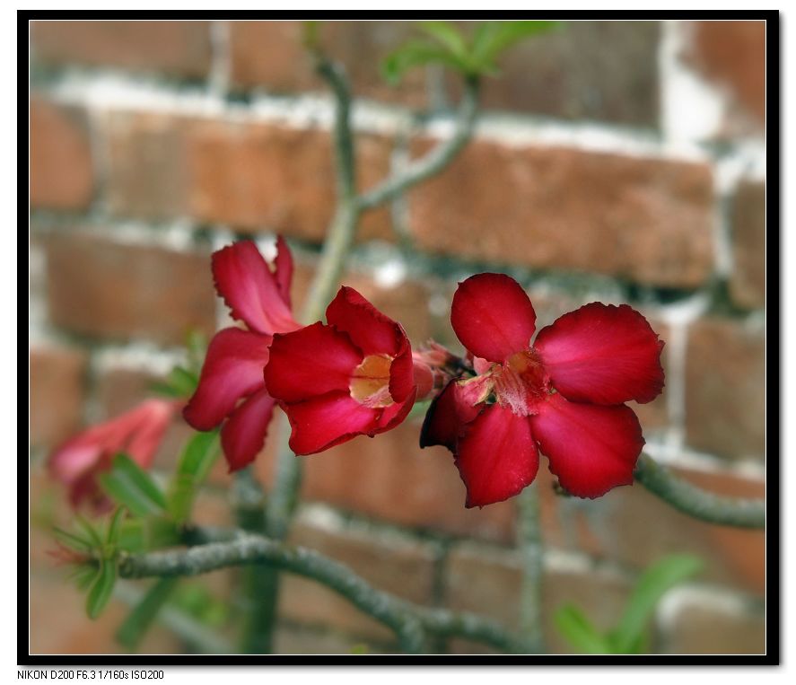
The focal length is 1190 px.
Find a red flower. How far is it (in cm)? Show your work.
Pixel: (543, 392)
Edges: (426, 416), (661, 373)
Apparent size = √((661 - 426)² + (416 - 373)²) = 239 px
Real size ≈ 6.4 cm
Depth = focal length × real size / apparent size = 1190 × 6.4 / 239 = 31.9 cm
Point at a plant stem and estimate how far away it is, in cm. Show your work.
Pixel: (331, 578)
Edges: (123, 557), (521, 646)
Apparent size = √((521 - 123)² + (646 - 557)²) = 408 px
Real size ≈ 13.3 cm
Depth = focal length × real size / apparent size = 1190 × 13.3 / 408 = 38.8 cm
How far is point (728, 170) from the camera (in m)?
0.548
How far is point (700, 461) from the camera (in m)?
0.578
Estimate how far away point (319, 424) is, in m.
0.324
